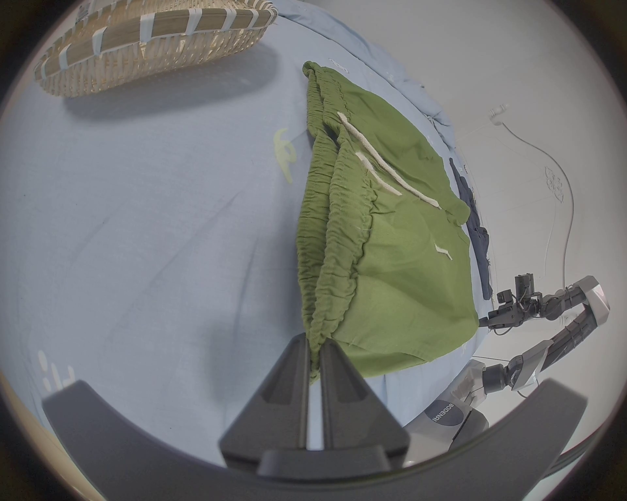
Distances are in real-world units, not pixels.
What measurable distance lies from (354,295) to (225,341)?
0.08 m

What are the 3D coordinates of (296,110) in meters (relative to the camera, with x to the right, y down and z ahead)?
(-0.018, -0.145, 0.143)

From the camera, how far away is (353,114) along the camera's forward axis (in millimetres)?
150

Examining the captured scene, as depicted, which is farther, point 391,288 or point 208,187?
point 391,288

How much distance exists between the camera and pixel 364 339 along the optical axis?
0.10 metres

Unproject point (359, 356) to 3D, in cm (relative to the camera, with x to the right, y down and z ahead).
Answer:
(3.5, 8.1, 11.3)

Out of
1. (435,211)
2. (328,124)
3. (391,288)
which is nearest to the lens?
(391,288)

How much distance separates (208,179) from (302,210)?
0.215 ft

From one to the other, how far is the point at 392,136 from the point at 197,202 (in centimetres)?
22.0

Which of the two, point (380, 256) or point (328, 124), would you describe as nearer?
point (380, 256)

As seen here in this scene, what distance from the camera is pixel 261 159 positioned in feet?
0.37

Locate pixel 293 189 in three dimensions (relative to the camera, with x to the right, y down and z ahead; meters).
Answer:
(-0.016, -0.046, 0.124)

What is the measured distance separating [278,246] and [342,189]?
0.176 feet

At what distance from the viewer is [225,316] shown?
0.275 ft

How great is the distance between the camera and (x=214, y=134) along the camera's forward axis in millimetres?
98

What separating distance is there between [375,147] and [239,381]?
0.758ft

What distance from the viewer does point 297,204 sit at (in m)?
0.12

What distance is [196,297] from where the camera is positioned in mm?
78

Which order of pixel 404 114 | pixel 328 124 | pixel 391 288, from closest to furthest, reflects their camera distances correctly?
pixel 391 288 → pixel 328 124 → pixel 404 114

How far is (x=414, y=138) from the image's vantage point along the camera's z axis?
197mm

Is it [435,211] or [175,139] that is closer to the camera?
[175,139]

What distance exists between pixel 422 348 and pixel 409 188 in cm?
18.3

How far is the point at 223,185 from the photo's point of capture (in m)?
0.10
